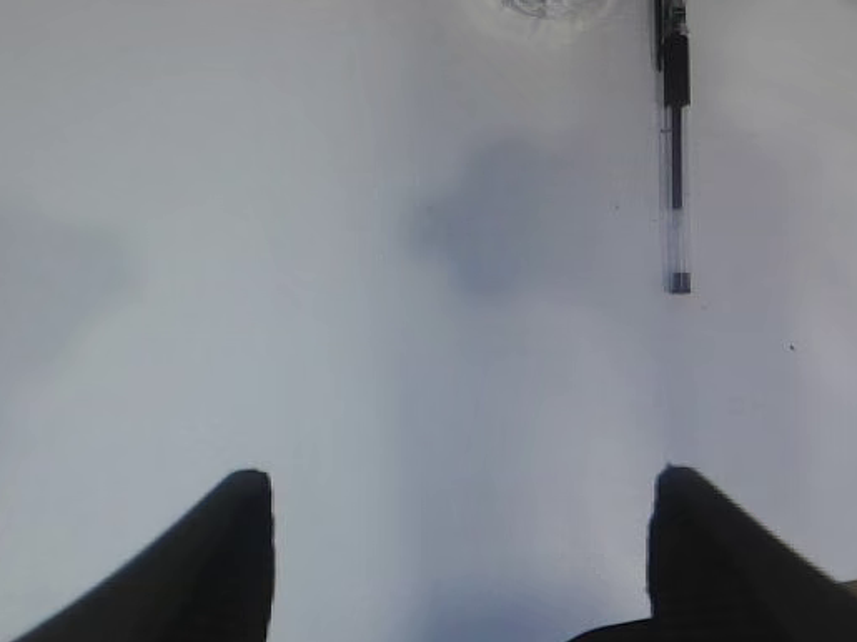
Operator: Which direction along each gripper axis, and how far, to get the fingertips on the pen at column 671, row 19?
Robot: right: 9.5 centimeters / up: 6.3 centimeters / forward: 28.7 centimeters
